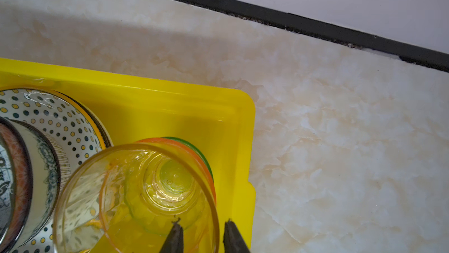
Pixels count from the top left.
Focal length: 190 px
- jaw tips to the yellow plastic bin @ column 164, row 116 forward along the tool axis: 18 centimeters.
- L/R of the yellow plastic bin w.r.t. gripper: Left.
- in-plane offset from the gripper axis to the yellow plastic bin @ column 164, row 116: Left by 5 centimeters and down by 2 centimeters.
